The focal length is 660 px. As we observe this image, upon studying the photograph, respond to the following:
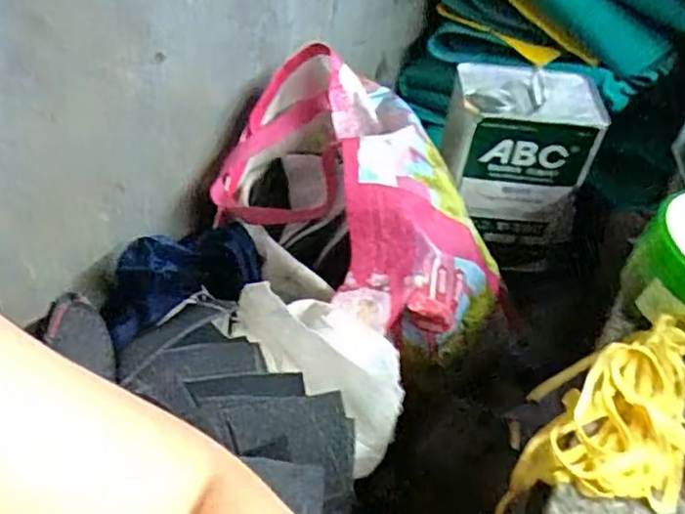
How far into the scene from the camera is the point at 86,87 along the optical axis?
604 millimetres

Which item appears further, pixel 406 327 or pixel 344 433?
pixel 406 327

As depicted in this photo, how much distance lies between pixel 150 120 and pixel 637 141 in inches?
25.94

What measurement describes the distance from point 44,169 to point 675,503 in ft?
1.781

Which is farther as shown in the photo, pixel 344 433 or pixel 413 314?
pixel 413 314

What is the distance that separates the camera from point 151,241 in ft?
2.116

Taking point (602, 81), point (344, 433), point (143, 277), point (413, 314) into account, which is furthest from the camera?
point (602, 81)

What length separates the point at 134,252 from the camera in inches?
24.97

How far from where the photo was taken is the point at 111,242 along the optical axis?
68.6 cm

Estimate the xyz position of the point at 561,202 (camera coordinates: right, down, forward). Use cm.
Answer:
(24.9, -6.2, 75.1)

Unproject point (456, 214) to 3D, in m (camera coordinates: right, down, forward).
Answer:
(0.105, -0.039, 0.610)

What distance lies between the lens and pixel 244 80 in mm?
728

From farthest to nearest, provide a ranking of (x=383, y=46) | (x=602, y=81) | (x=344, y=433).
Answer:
(x=383, y=46)
(x=602, y=81)
(x=344, y=433)

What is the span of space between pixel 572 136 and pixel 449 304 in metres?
0.260

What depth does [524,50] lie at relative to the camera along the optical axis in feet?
3.098

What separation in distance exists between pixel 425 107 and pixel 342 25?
11.23 inches

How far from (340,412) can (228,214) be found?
31.5 centimetres

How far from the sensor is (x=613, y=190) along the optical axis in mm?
977

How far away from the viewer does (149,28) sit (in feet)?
2.018

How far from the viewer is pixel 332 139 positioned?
2.454 feet

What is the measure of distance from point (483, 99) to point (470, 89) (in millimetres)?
17

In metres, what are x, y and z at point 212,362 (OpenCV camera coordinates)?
(-0.092, 0.074, 0.468)

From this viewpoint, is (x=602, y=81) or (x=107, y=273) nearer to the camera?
(x=107, y=273)
